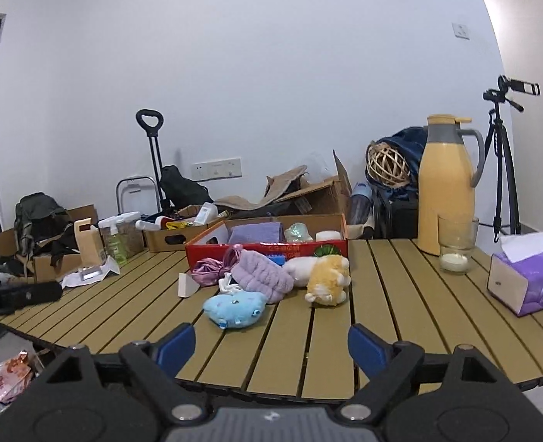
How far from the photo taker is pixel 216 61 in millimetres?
1230

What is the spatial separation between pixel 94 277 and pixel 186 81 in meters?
1.05

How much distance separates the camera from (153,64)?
1.28 m

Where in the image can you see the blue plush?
(235, 310)

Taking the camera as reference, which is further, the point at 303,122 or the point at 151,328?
the point at 303,122

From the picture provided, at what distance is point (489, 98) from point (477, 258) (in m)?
0.72

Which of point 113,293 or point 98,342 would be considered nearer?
point 98,342

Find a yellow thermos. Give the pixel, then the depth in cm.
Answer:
[446,190], 51.0 cm

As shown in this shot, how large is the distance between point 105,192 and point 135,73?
705 millimetres

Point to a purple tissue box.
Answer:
[527,282]

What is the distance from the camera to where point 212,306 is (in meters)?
0.39

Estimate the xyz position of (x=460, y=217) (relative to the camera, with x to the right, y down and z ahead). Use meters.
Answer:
(0.345, -0.018, 0.446)

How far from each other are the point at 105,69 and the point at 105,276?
1.38 m

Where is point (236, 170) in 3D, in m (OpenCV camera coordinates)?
(-0.160, -0.238, 1.326)

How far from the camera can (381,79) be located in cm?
110.6

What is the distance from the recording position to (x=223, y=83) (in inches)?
49.20

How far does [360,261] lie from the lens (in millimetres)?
574

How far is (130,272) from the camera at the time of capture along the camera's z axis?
650 mm

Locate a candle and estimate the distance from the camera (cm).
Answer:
(456, 250), 44.6 cm

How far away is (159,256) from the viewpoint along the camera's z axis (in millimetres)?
763

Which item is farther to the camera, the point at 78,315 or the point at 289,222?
the point at 289,222
